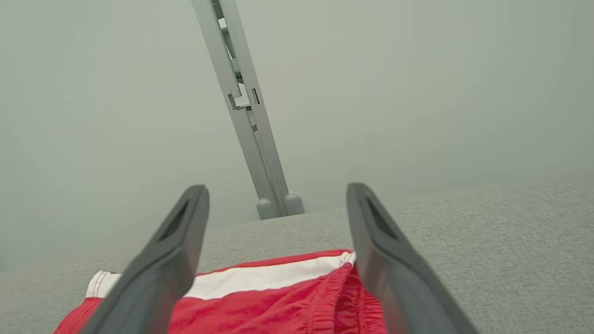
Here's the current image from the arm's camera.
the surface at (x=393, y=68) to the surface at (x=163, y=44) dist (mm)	471
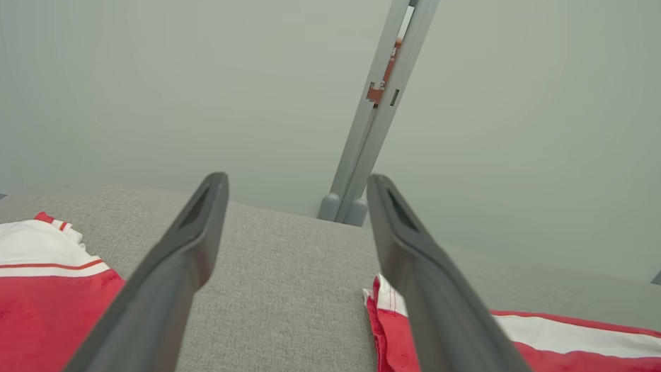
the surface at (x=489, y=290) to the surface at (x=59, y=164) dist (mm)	816
